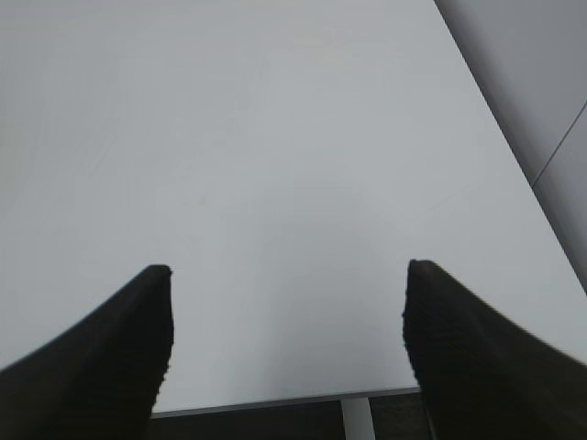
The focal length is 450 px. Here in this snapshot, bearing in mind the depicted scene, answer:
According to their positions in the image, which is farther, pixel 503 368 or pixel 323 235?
pixel 323 235

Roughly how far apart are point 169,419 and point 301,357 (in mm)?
104

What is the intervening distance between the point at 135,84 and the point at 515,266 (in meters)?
0.431

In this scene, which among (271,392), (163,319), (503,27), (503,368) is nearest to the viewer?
(503,368)

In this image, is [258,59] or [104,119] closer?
[104,119]

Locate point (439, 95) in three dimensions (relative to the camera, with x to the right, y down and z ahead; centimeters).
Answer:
(15.8, -11.8, 49.7)

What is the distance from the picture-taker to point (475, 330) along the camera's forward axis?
0.084 meters

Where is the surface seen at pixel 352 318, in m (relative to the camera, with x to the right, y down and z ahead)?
(0.045, 0.091, 0.354)

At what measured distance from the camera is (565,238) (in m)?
0.423

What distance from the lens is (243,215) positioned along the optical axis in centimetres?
41.0

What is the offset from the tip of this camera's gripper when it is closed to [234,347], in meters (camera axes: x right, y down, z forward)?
(-0.045, 0.084, 0.220)

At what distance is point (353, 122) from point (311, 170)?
0.262 feet

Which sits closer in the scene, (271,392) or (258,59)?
(271,392)

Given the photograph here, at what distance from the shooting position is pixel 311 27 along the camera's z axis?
1.875 feet

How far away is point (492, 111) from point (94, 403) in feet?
1.803

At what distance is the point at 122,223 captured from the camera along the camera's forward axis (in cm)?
40.6

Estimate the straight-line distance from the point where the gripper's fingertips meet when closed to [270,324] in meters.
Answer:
0.241

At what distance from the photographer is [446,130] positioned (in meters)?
0.467

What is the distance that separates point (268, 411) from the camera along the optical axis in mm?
351

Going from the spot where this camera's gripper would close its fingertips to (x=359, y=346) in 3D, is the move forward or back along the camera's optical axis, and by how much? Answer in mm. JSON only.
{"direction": "forward", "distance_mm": 220}

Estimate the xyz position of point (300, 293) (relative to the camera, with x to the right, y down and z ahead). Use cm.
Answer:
(0.4, 7.4, 36.6)

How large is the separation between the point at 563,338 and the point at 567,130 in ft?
0.604

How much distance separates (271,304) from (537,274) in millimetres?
220

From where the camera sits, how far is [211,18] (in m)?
0.585

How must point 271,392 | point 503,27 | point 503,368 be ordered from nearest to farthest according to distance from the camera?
point 503,368 → point 271,392 → point 503,27

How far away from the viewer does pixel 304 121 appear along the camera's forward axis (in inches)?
18.81

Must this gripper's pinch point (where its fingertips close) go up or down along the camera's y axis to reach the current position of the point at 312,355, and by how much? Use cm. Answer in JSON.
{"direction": "down", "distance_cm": 8.8}
